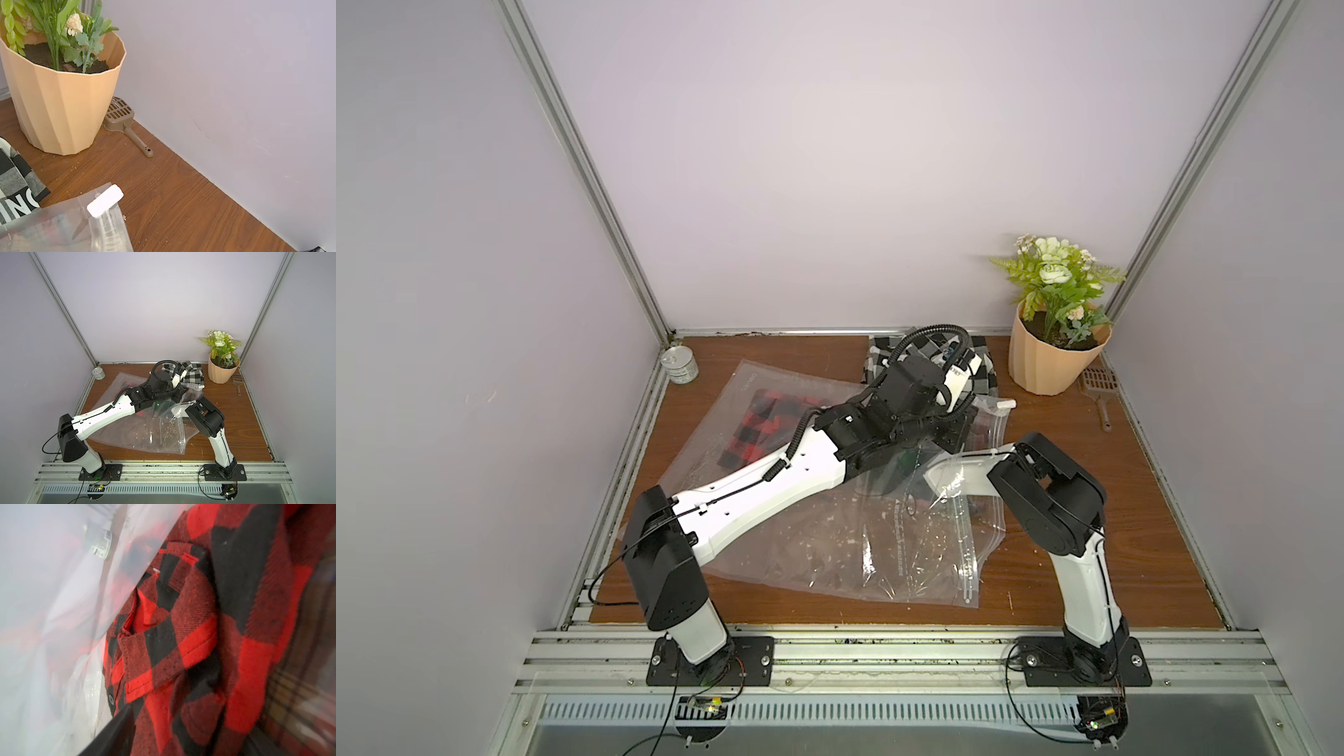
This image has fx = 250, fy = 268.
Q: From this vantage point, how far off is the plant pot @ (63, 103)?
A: 37.1 cm
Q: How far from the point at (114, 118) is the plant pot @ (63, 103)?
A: 18.4 cm
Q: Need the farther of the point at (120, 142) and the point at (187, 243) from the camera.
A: the point at (120, 142)
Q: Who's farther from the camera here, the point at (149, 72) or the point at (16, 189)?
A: the point at (149, 72)
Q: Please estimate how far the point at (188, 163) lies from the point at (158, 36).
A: 25.8 cm
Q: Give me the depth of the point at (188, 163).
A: 57.8 cm
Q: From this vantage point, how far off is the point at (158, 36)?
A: 55.5 cm
